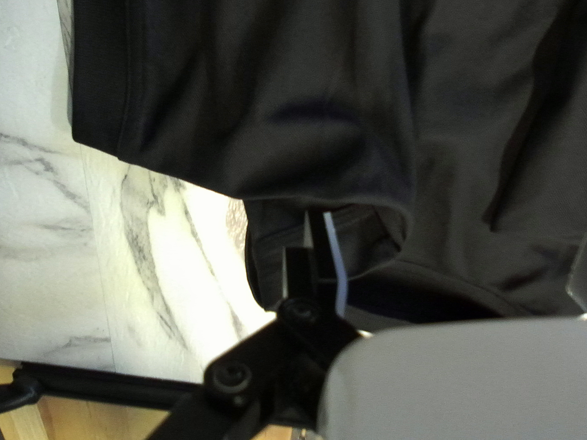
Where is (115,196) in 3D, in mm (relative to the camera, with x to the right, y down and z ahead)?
(-113, -15, 273)

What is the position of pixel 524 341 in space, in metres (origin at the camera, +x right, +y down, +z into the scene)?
(0.038, 0.020, 0.075)

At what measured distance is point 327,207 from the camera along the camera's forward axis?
0.219 meters

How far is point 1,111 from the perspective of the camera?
0.813 feet

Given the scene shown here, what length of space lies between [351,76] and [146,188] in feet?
0.464

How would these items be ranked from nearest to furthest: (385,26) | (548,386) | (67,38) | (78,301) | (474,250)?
(548,386)
(385,26)
(67,38)
(474,250)
(78,301)

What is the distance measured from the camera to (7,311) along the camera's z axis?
0.327 meters

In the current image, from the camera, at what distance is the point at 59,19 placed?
0.728 feet

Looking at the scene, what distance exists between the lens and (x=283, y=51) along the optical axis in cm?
20.6

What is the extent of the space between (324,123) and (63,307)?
0.805ft

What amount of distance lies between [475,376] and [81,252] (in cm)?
28.6

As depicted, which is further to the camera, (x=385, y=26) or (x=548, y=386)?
(x=385, y=26)

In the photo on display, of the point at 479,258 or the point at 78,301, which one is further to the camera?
the point at 78,301

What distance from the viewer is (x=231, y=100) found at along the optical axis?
217mm

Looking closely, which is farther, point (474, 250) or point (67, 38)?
point (474, 250)

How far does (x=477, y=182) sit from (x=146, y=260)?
211 mm

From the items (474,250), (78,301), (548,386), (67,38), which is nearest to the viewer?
(548,386)

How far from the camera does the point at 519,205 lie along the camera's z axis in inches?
9.22

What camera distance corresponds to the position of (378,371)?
70 millimetres

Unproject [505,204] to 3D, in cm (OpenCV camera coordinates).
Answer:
(10.9, -0.8, 23.5)

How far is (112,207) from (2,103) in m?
0.084

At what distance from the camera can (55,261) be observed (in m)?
0.301

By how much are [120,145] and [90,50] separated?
0.163ft
